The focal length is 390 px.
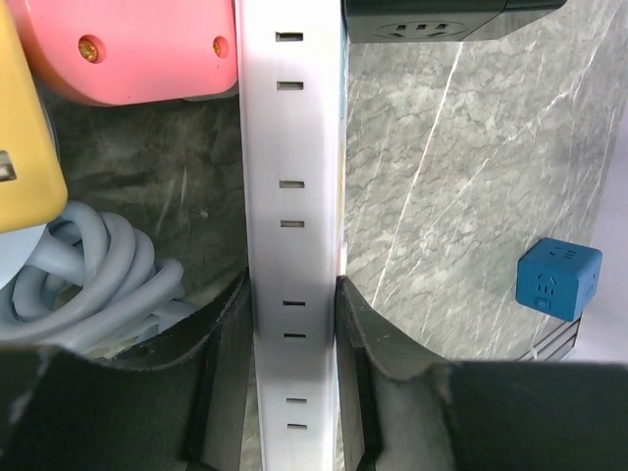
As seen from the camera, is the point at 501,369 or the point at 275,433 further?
the point at 275,433

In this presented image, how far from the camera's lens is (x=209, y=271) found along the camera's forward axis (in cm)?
18.4

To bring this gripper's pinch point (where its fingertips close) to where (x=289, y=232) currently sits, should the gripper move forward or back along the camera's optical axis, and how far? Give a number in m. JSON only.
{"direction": "back", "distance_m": 0.026}

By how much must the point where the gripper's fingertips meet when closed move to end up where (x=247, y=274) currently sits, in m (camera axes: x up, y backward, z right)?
(0.004, 0.008, -0.018)

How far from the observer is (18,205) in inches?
2.66

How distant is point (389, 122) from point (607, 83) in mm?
382

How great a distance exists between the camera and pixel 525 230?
403 mm

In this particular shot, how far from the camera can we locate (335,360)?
0.147 m

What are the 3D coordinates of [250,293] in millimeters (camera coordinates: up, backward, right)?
(-19, -130, -21)

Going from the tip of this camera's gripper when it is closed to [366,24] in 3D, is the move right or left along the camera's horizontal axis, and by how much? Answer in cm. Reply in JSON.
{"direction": "right", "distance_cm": 2.4}

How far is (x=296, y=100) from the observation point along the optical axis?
11.2 cm

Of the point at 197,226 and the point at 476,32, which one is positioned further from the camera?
the point at 197,226

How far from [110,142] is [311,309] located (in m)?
0.097

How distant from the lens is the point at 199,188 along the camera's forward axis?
0.170m

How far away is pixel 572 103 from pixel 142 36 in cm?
44.7

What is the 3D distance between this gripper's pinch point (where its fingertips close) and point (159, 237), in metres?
0.064

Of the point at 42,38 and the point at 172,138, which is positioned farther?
the point at 172,138

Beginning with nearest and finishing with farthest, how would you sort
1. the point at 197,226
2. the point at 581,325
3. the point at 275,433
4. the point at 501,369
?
the point at 501,369 → the point at 275,433 → the point at 197,226 → the point at 581,325

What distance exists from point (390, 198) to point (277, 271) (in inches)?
5.64

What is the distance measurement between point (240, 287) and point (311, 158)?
47mm

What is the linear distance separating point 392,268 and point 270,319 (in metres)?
0.156

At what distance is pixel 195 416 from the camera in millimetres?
72

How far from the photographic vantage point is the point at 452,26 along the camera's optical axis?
0.133m

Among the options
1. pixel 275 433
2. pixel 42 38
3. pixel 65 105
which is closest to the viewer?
pixel 42 38

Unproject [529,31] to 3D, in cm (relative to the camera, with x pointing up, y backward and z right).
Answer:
(16.6, -30.6, 17.5)

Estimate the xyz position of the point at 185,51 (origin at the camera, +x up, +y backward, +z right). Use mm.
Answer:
(47, -96, -32)

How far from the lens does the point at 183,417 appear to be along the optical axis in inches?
2.56
